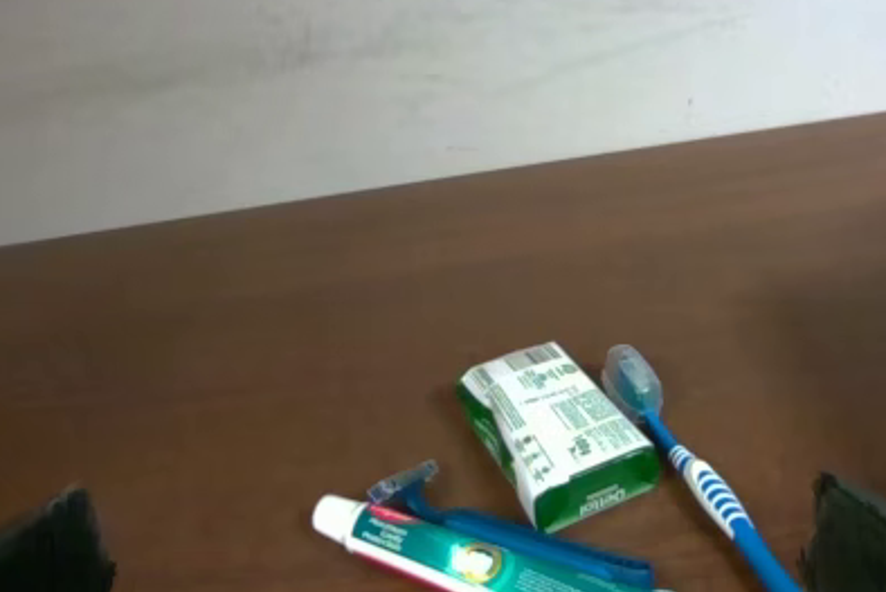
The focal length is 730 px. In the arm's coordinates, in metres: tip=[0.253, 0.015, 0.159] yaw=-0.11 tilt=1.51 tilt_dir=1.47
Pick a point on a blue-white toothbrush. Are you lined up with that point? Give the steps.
Blue-white toothbrush: pixel (628, 377)
Going straight down, the gripper lands: below the image
Offset right in the image ≈ 0.053 m
Offset up in the image ≈ 0.206 m
Image right, in the arm's axes = (cos(yaw), sin(yaw)) = (cos(-0.11), sin(-0.11)) = (0.994, -0.110)
Image up, in the arm's axes = (-sin(yaw), cos(yaw)) = (0.110, 0.994)
Move = offset right × image right + offset up × image up = 0.053 × (0.994, -0.110) + 0.206 × (0.110, 0.994) = (0.075, 0.199) m
Goal = tip + move = (0.253, 0.015) + (0.075, 0.199) = (0.328, 0.214) m
Length of the move = √(0.075² + 0.199²) = 0.213 m
Lined up (within 0.02 m)? 0.213 ≥ 0.02, so no
